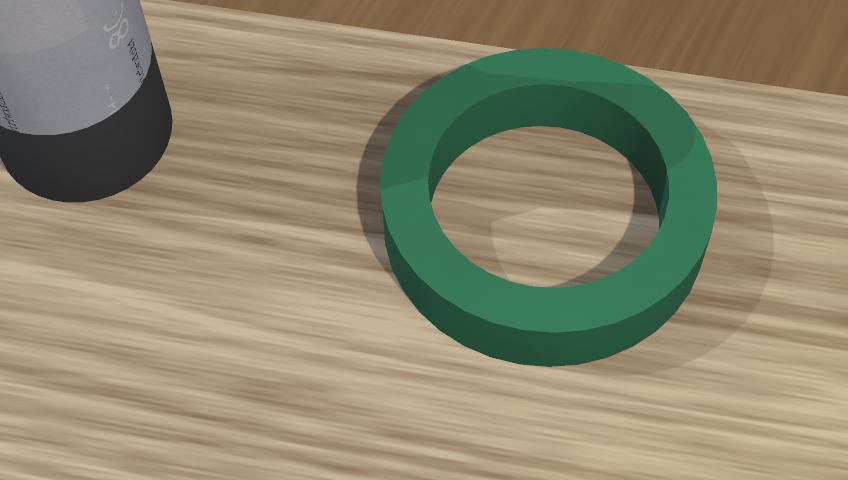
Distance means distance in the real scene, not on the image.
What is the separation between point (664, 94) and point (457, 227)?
0.08m

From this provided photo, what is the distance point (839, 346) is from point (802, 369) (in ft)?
0.05

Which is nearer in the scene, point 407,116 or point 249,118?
point 407,116

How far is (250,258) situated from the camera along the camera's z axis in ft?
1.51

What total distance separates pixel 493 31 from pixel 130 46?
1.391 ft

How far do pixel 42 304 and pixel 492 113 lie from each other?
0.524 ft

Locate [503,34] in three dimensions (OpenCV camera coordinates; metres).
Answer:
(0.047, -0.121, 0.828)

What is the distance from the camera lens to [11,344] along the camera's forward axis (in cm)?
44.6

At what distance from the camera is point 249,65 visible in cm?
50.0

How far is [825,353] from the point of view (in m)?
0.44

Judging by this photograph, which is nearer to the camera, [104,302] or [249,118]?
[104,302]

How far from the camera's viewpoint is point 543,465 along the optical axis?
423mm

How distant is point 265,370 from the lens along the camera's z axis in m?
0.44

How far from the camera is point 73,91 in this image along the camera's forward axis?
42.3cm

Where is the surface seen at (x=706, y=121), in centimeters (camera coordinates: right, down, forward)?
(9.7, -4.1, 48.5)

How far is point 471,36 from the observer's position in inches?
32.58

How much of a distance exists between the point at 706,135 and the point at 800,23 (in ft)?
1.25

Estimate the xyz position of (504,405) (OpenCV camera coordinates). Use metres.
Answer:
(0.025, 0.051, 0.433)

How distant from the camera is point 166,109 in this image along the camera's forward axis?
1.567ft

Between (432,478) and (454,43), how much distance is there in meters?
0.16
